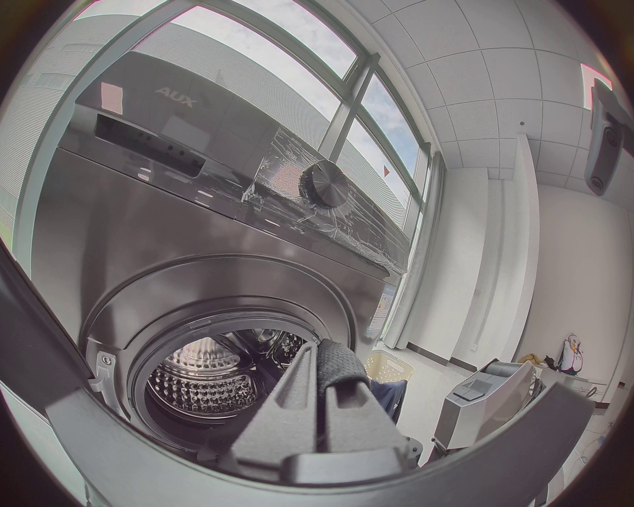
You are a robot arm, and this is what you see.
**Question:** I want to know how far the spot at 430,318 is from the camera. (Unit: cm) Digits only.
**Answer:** 189.6

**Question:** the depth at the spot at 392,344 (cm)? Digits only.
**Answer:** 193.2

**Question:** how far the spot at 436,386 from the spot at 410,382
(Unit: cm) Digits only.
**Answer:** 29.8

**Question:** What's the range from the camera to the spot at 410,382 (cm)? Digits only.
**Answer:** 119.5

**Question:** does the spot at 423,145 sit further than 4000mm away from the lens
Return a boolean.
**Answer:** false

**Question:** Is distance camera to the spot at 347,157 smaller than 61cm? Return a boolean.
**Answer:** false

